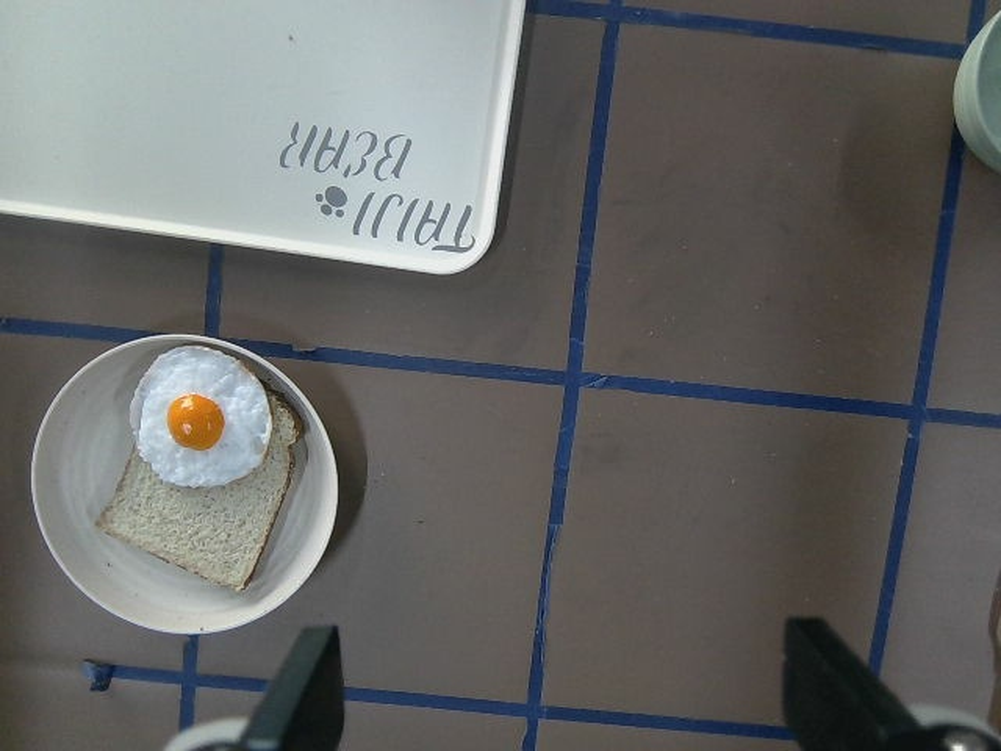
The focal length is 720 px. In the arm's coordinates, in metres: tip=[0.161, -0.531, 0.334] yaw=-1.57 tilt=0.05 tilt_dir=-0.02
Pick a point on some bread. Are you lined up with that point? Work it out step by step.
Bread: pixel (207, 531)
Going straight down, the gripper lands at: (523, 439)
Gap right in the image ≈ -0.211 m
Gap up in the image ≈ -0.055 m
Image right, in the arm's axes = (cos(yaw), sin(yaw)) = (cos(-1.57), sin(-1.57)) = (0.001, -1.000)
Image up, in the arm's axes = (-sin(yaw), cos(yaw)) = (1.000, 0.001)
Move = gap right × image right + gap up × image up = -0.211 × (0.001, -1.000) + (-0.055) × (1.000, 0.001) = (-0.055, 0.211) m
New position = tip + move = (0.161, -0.531) + (-0.055, 0.211) = (0.106, -0.320) m
Length of the move = √((-0.055)² + 0.211²) = 0.218 m
Lined up (within 0.02 m)? 0.218 ≥ 0.02, so no
